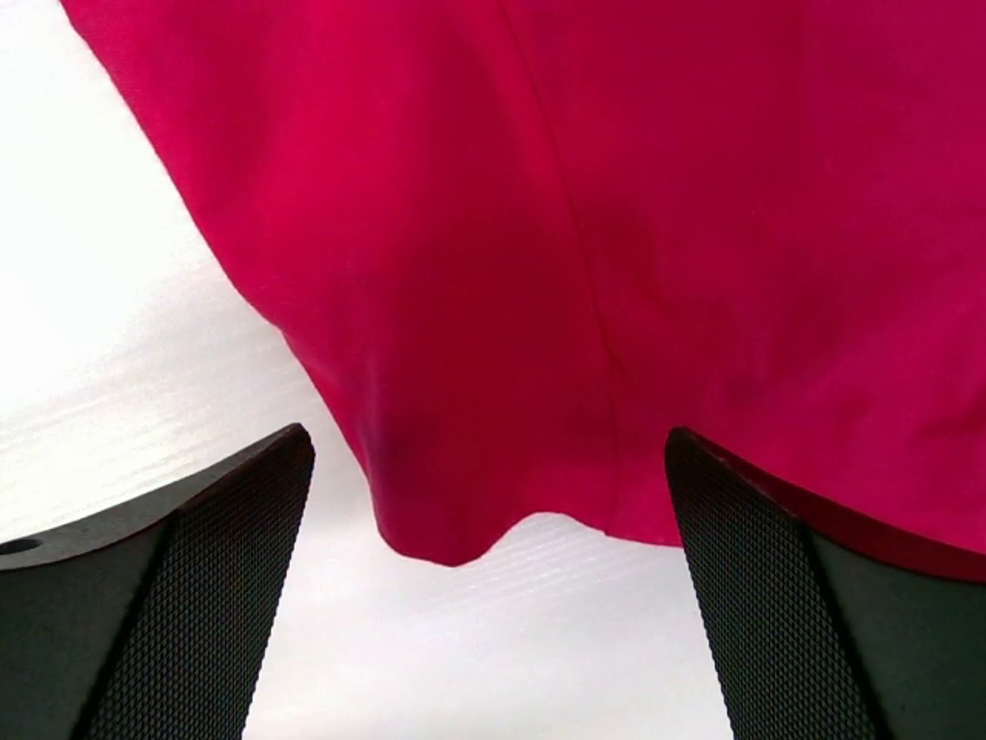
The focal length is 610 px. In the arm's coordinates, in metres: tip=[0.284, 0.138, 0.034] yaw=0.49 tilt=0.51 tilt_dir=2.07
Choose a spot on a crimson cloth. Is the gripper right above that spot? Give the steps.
Crimson cloth: at (543, 232)
Going straight down, the gripper lands at: (485, 419)
Offset right in the image ≈ 0.014 m
Offset up in the image ≈ 0.049 m
Image right, in the arm's axes = (cos(yaw), sin(yaw)) = (cos(0.49), sin(0.49)) = (0.882, 0.471)
Image up, in the arm's axes = (-sin(yaw), cos(yaw)) = (-0.471, 0.882)
Move = offset right × image right + offset up × image up = 0.014 × (0.882, 0.471) + 0.049 × (-0.471, 0.882) = (-0.011, 0.050) m
Target = tip + move = (0.284, 0.138) + (-0.011, 0.050) = (0.273, 0.188) m
Length of the move = √((-0.011)² + 0.050²) = 0.051 m
Lined up (within 0.02 m)? 0.051 ≥ 0.02, so no
